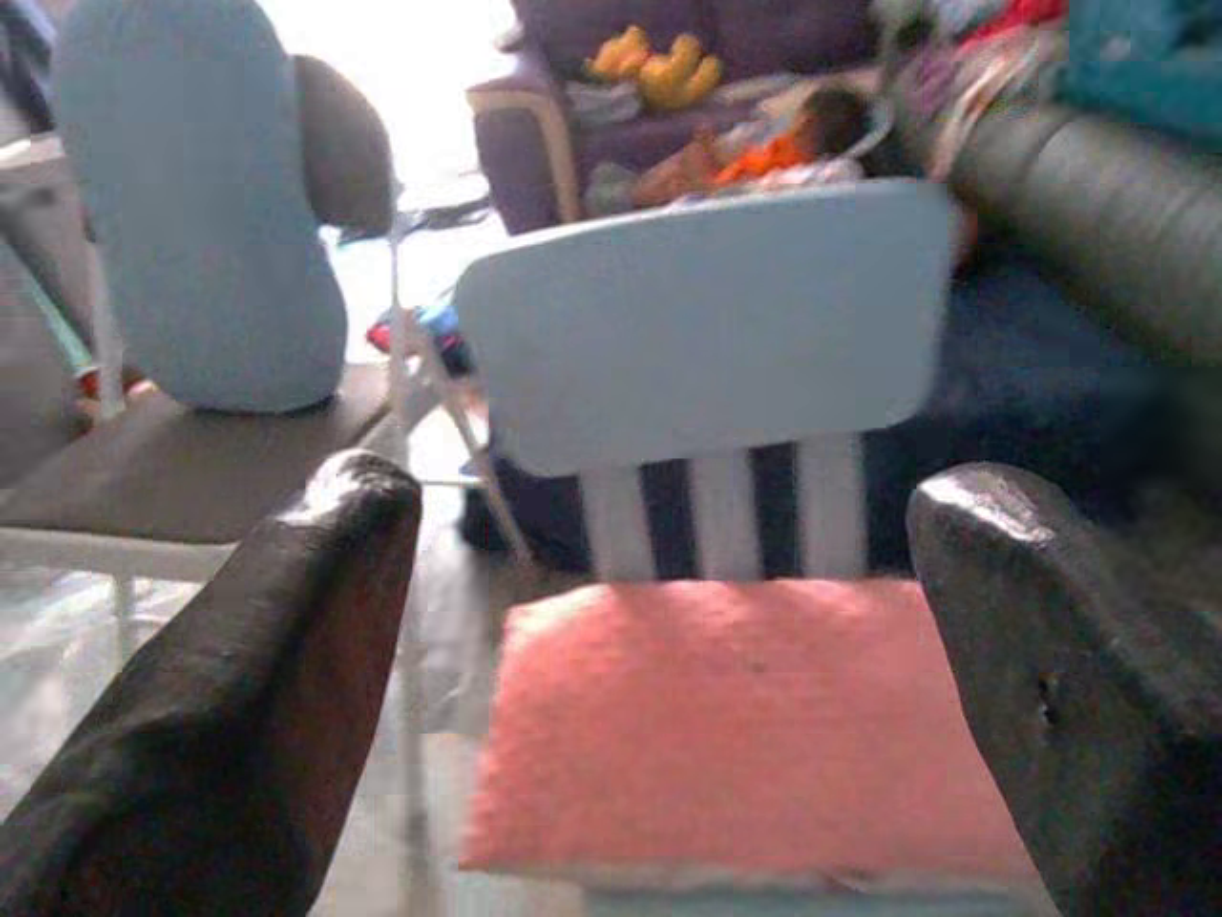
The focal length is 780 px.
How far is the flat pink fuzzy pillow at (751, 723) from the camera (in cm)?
56.6
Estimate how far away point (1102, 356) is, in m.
1.020
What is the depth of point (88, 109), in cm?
79.0
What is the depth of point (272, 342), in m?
0.832
